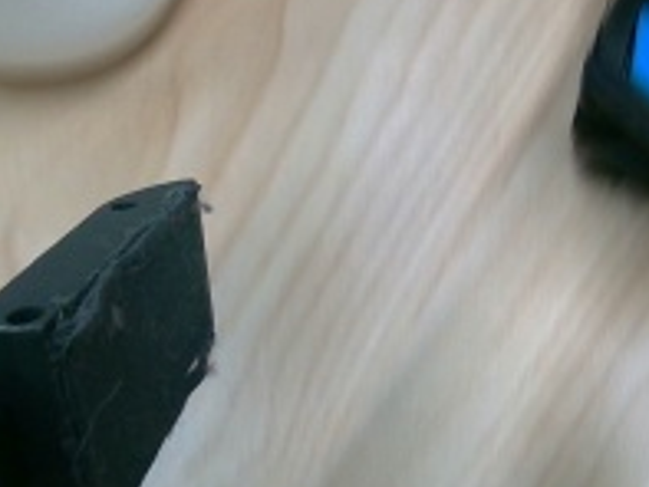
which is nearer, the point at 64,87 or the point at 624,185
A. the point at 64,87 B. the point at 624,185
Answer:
B. the point at 624,185
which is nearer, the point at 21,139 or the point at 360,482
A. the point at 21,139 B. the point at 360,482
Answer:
B. the point at 360,482
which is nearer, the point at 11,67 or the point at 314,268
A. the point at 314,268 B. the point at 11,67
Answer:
A. the point at 314,268
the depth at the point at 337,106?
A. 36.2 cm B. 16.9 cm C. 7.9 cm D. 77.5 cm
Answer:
B. 16.9 cm
